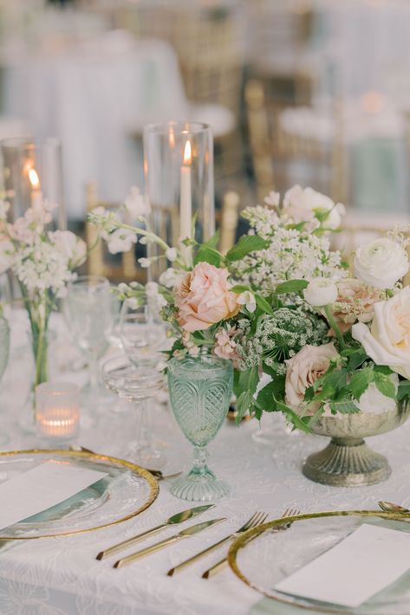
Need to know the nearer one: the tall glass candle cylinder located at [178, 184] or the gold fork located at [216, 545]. the gold fork
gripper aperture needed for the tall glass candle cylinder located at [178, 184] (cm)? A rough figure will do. around 9 centimeters
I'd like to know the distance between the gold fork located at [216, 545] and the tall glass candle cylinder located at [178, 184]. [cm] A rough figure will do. around 56 centimeters
